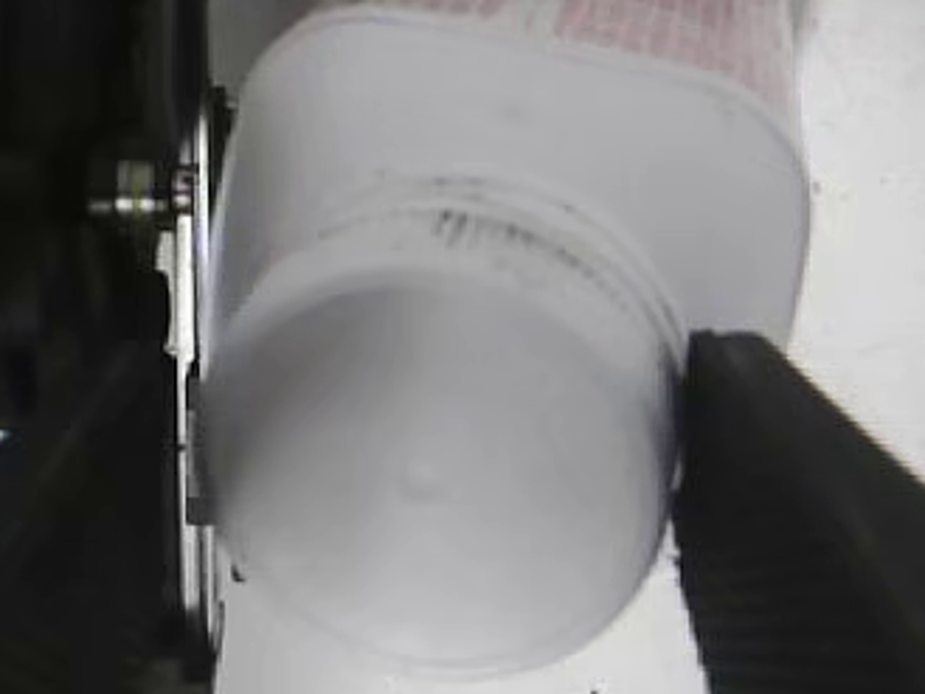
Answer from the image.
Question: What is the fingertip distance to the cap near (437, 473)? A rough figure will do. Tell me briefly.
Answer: roughly 1 centimetre

